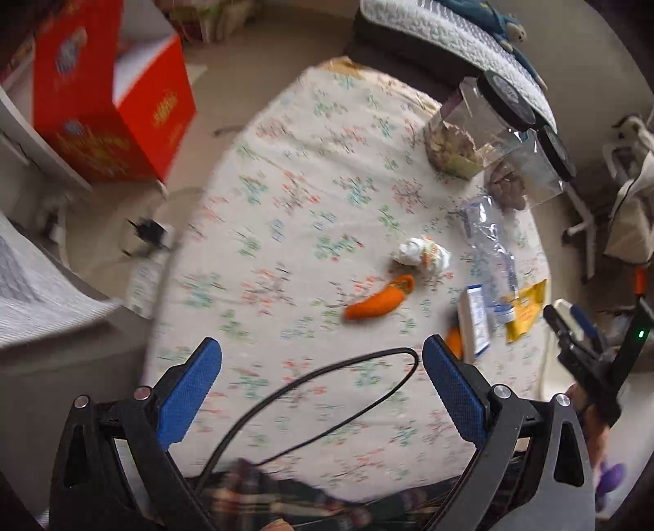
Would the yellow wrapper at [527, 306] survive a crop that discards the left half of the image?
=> yes
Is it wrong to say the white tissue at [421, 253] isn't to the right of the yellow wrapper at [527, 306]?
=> no
